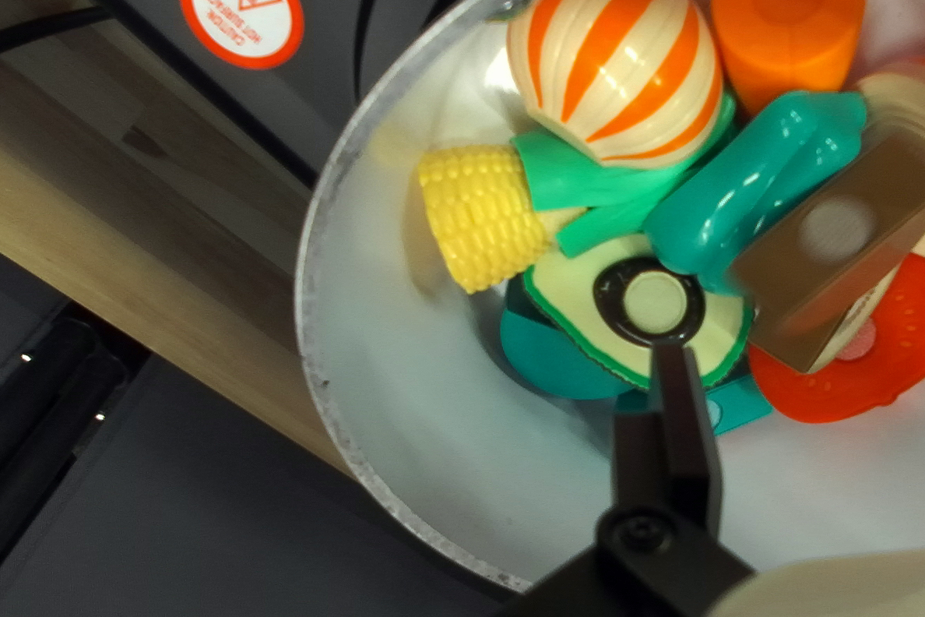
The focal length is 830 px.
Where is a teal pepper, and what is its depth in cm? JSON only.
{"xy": [798, 145], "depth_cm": 18.8}
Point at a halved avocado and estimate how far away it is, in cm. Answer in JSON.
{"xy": [616, 299], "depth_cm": 23.1}
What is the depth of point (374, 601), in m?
0.513
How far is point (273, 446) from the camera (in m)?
0.510
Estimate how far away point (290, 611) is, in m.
0.464
